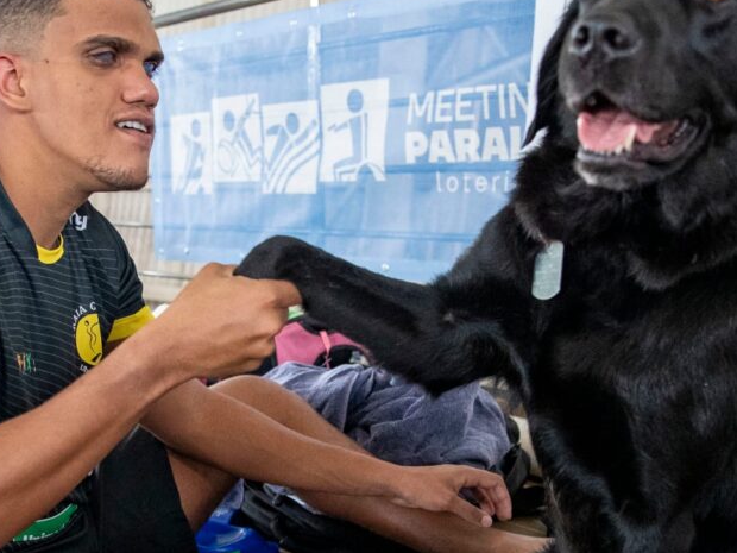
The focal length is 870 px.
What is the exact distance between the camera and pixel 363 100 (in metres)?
3.01

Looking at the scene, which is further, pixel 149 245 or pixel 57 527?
pixel 149 245

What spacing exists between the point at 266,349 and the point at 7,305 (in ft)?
1.31

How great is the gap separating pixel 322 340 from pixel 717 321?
5.23 ft

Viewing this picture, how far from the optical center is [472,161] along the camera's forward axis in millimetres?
2738

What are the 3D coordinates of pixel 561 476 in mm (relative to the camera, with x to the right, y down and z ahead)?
(316, 327, 1414)

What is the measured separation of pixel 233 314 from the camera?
1.25 m

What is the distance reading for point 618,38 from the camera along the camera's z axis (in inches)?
48.6

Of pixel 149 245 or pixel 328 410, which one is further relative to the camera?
pixel 149 245

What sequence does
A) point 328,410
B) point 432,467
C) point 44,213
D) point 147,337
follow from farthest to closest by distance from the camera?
1. point 328,410
2. point 432,467
3. point 44,213
4. point 147,337

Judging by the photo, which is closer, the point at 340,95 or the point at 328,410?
the point at 328,410

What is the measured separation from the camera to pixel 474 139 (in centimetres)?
273

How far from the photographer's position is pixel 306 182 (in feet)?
10.5

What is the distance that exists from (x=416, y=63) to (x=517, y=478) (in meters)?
1.37

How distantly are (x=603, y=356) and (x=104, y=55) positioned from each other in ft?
3.04

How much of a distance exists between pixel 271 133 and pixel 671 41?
219 cm

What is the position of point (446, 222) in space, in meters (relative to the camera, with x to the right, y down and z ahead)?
(0.25, -0.17, 2.80)

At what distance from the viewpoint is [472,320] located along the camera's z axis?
1463 millimetres

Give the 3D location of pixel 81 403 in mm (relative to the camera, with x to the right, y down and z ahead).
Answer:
(-379, 168, 1128)

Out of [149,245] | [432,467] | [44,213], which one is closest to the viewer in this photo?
[44,213]

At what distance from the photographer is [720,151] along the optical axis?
140 centimetres

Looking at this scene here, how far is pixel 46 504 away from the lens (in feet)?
3.76

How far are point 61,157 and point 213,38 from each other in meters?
2.28
